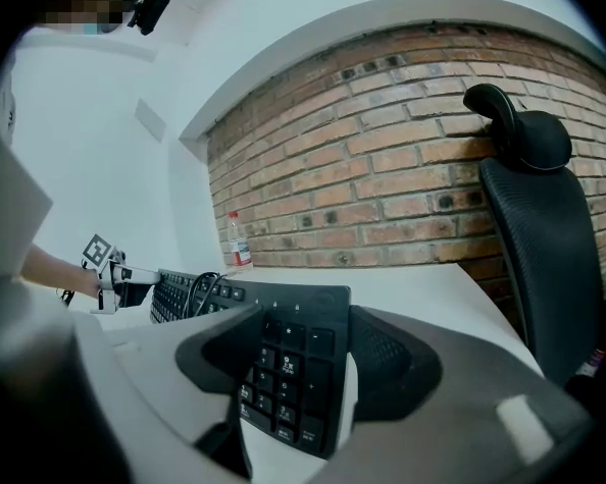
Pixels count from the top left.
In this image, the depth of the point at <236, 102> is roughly 18.6 in.
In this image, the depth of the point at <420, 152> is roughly 10.6 in.
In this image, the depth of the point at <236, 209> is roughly 23.8 in.
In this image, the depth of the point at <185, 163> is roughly 22.9 in.
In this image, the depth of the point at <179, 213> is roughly 22.6 in.
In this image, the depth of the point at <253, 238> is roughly 23.0 in.
